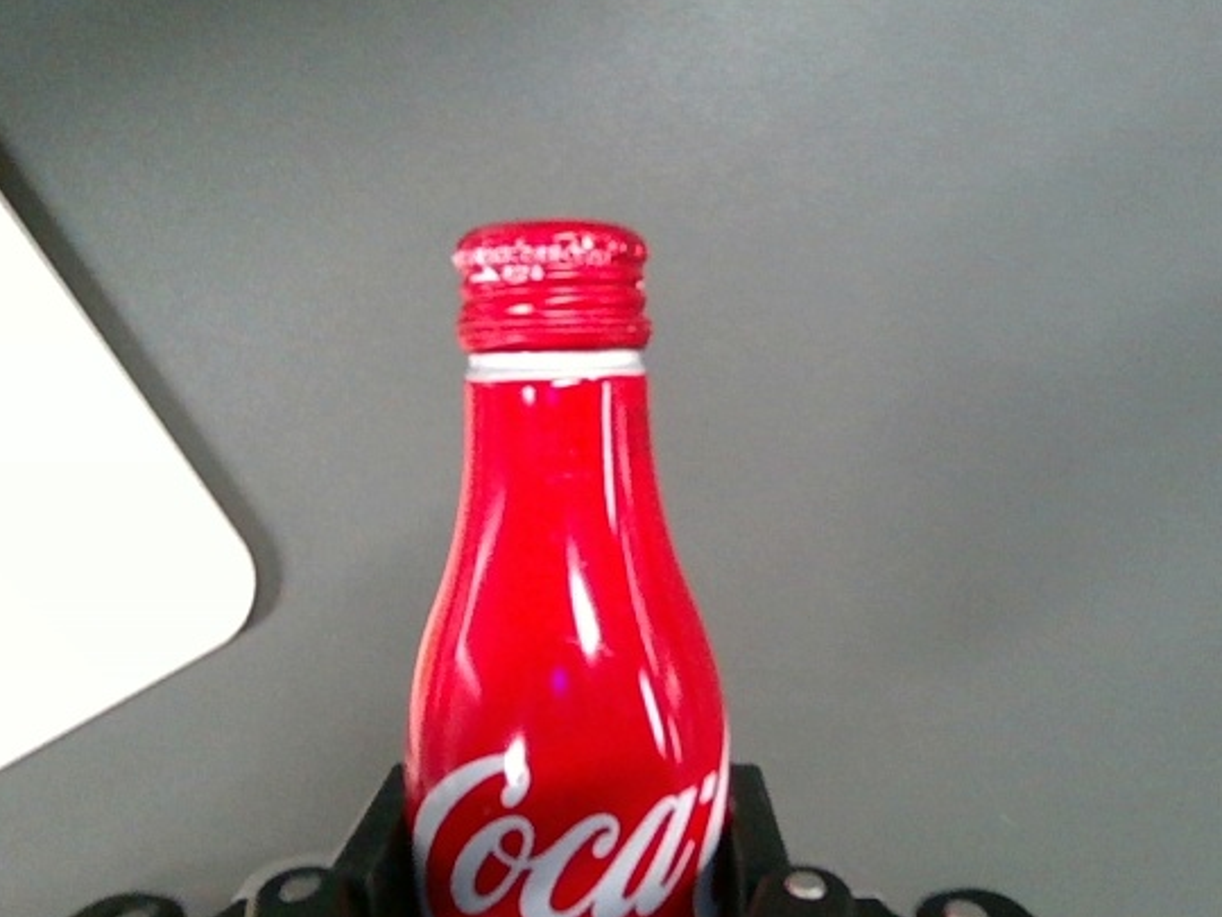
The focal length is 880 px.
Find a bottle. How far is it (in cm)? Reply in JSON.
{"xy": [566, 716], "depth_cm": 11.4}
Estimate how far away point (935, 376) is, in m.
0.393
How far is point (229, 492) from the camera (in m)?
0.386
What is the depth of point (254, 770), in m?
0.417
